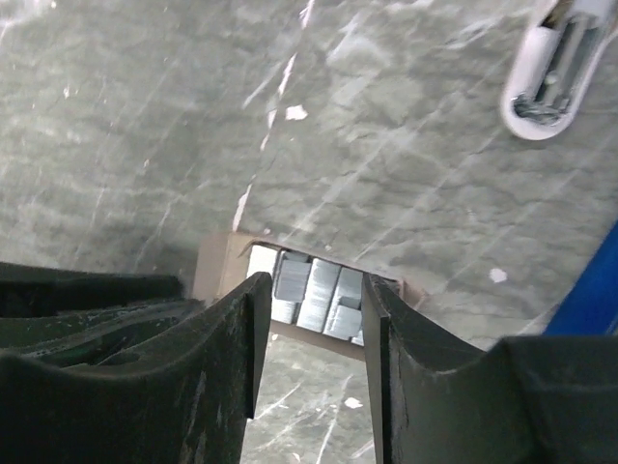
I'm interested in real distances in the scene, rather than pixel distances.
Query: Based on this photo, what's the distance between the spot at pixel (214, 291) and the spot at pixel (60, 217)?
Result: Roughly 3.3 inches
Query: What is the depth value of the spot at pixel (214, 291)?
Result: Roughly 8.1 inches
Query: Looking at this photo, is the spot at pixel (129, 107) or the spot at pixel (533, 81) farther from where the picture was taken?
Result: The spot at pixel (129, 107)
